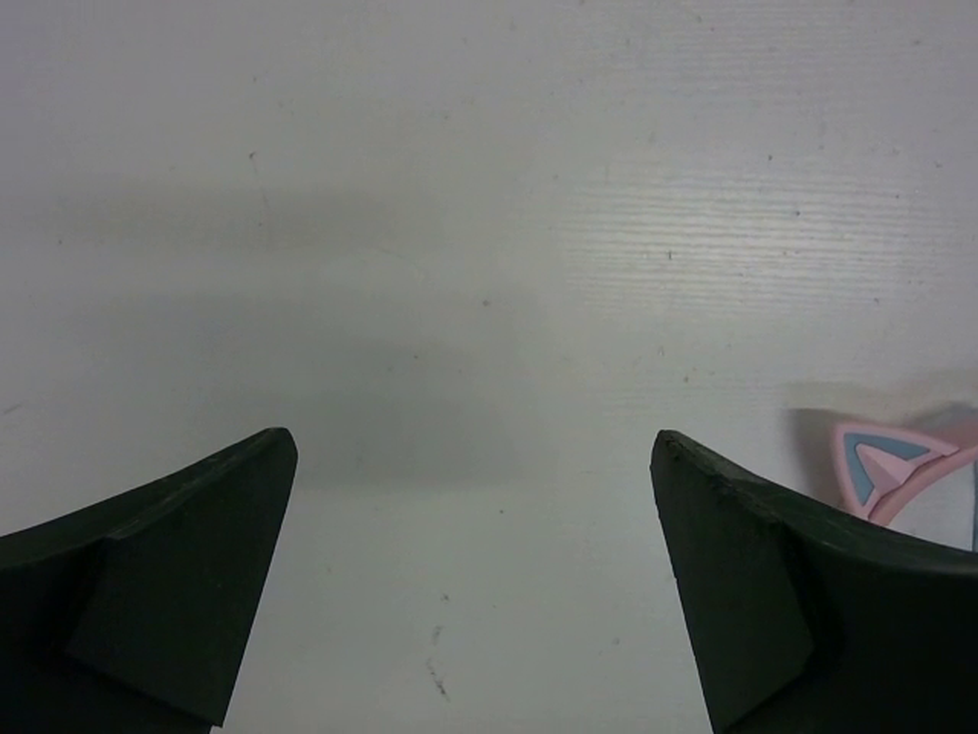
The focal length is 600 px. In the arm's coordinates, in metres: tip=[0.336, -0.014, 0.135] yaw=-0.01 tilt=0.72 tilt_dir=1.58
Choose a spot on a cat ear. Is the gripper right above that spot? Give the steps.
Cat ear: pixel (877, 457)
Where the gripper would land: (484, 354)
Gap right in the image ≈ 0.175 m
Gap up in the image ≈ -0.042 m
Image right, in the arm's axes = (cos(yaw), sin(yaw)) = (cos(-0.01), sin(-0.01)) = (1.000, -0.010)
Image up, in the arm's axes = (-sin(yaw), cos(yaw)) = (0.010, 1.000)
Move = gap right · image right + gap up · image up = 0.175 · (1.000, -0.010) + (-0.042) · (0.010, 1.000) = (0.175, -0.044) m
Target = tip + move = (0.336, -0.014) + (0.175, -0.044) = (0.511, -0.058) m
Distance to move = √(0.175² + (-0.044)²) = 0.180 m
Lined up (within 0.02 m)? 0.180 ≥ 0.02, so no
